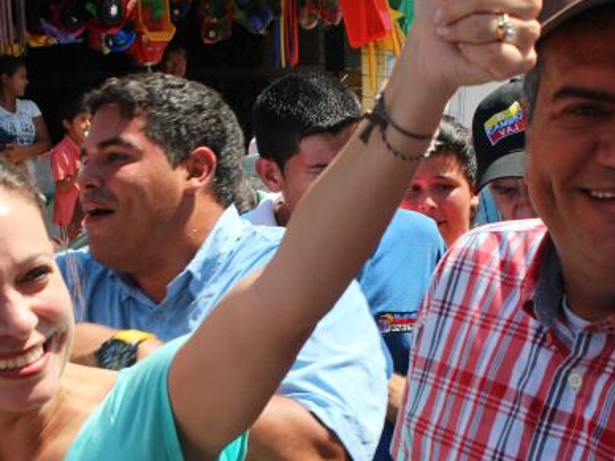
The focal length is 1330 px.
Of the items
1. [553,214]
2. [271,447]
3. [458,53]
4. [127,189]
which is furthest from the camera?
[127,189]

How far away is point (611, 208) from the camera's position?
1.68m

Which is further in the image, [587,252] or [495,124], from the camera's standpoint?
[495,124]

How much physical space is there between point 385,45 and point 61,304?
923cm

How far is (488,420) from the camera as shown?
1783mm

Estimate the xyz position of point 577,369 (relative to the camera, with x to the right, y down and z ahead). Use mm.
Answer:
(350, 180, 1711)

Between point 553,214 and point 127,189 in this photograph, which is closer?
point 553,214

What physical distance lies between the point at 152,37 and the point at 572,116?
8.42 meters

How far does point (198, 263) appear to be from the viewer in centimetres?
294

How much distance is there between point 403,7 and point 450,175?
291 inches

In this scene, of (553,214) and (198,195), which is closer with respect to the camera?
(553,214)

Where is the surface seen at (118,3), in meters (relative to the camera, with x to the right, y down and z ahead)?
(-1.35, -1.61, 9.58)

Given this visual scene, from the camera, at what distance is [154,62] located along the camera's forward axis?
10.2 m

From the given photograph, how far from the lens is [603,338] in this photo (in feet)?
5.55

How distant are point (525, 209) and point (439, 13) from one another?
2847mm

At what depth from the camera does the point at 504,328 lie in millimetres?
1828

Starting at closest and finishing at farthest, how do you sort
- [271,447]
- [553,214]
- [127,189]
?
[553,214] → [271,447] → [127,189]

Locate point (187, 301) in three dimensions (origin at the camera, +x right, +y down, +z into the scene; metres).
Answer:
(-0.26, 0.16, 2.92)

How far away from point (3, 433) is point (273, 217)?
2.39 meters

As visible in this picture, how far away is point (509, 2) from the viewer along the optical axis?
1.42m

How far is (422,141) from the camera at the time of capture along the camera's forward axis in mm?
1558

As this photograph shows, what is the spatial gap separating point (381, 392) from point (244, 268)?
1.81 ft

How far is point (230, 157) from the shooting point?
3186 mm
